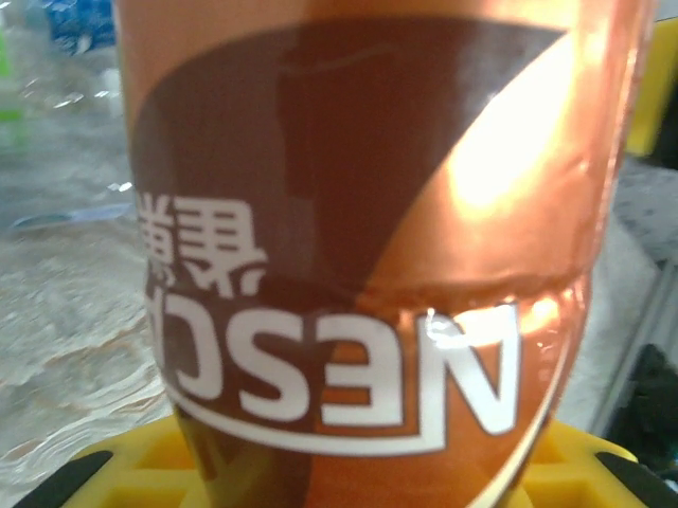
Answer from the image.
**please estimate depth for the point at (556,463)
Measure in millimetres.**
approximately 60 mm

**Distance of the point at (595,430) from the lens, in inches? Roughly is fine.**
approximately 15 in

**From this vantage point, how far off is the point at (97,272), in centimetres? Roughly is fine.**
approximately 25 cm

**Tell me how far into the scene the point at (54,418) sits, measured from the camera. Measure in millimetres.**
approximately 211 mm

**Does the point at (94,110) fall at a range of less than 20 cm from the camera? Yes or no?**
no

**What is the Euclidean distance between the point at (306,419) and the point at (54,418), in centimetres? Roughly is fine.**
approximately 23 cm

